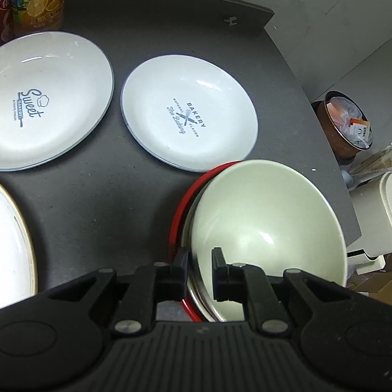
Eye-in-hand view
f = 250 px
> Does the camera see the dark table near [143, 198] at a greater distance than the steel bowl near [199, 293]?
Yep.
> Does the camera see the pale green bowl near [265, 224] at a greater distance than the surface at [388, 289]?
Nope.
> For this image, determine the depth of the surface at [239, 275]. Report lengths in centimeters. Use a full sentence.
From where the picture was taken, the surface at [239, 275] is about 10.4 centimeters away.
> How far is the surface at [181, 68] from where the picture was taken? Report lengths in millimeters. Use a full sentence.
The depth of the surface at [181, 68] is 302 millimeters.
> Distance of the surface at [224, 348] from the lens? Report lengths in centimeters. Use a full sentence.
The z-distance from the camera to the surface at [224, 348] is 5.2 centimeters.
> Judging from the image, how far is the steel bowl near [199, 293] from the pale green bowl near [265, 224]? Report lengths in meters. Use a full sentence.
The distance from the steel bowl near [199, 293] to the pale green bowl near [265, 224] is 0.108 meters.
